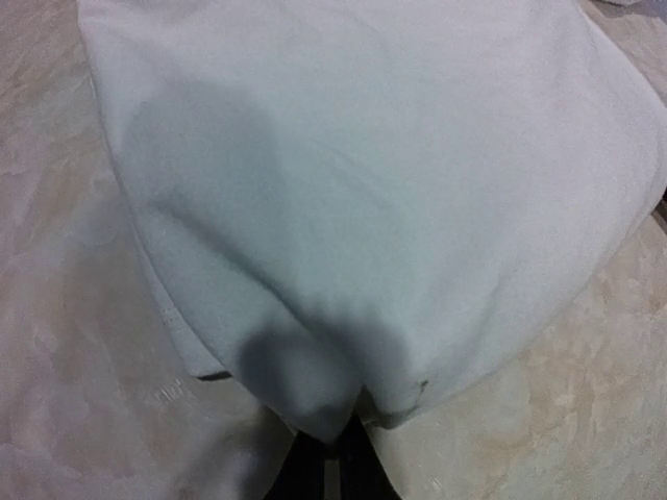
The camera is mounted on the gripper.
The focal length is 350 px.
### Point (49, 63) is how far from the camera?
1: 4.4 centimetres 2: 13.6 centimetres 3: 6.4 centimetres 4: 9.3 centimetres
2

### How far off is point (388, 388) from whoever took this picture?
1: 27.1 centimetres 2: 7.2 centimetres 3: 13.9 centimetres 4: 52.7 centimetres
2

### What's the 3D distance point (245, 418) to point (388, 388)?
1: 3.5 centimetres 2: 5.5 centimetres 3: 8.6 centimetres 4: 13.4 centimetres
2

